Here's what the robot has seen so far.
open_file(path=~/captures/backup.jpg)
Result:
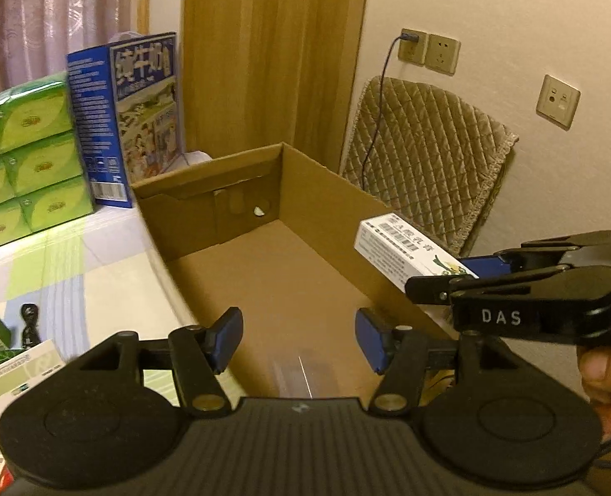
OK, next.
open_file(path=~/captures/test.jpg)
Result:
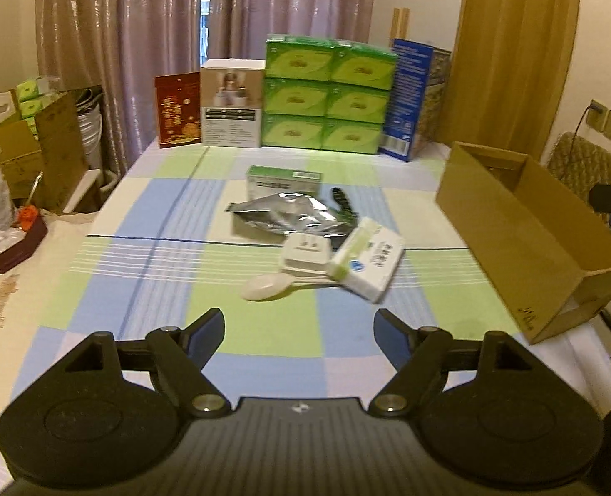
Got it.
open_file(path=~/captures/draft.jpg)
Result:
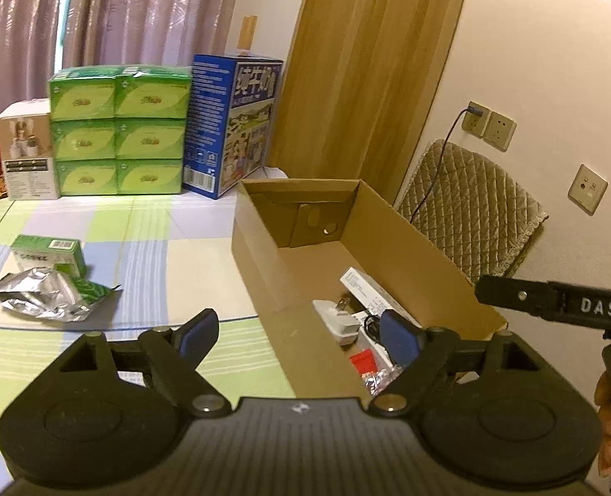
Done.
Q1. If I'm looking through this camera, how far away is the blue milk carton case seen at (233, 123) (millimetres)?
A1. 545 mm

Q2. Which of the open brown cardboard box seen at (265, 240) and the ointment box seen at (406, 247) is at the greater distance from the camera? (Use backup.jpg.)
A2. the open brown cardboard box

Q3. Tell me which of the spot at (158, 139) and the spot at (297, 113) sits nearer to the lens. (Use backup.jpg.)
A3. the spot at (158, 139)

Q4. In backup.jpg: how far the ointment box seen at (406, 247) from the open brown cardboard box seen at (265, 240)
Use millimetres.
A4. 266 mm

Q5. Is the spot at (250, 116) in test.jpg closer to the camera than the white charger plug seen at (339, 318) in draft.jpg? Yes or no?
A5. no

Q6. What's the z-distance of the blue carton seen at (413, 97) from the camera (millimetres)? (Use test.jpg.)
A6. 594 mm

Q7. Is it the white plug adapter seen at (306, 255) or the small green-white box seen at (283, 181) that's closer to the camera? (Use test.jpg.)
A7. the white plug adapter

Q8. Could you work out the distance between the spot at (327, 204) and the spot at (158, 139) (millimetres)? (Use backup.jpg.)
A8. 373 mm

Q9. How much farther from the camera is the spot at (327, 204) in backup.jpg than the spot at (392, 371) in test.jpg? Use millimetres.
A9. 85 mm

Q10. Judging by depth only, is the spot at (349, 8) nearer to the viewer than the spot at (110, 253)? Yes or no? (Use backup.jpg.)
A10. no

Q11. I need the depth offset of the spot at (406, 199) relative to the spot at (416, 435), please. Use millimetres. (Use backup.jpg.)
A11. 690 mm

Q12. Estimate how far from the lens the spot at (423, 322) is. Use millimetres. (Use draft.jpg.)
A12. 425 mm

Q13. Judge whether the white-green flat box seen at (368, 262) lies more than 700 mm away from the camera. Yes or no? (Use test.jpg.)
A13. no

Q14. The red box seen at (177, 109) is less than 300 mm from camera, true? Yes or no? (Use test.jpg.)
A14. no

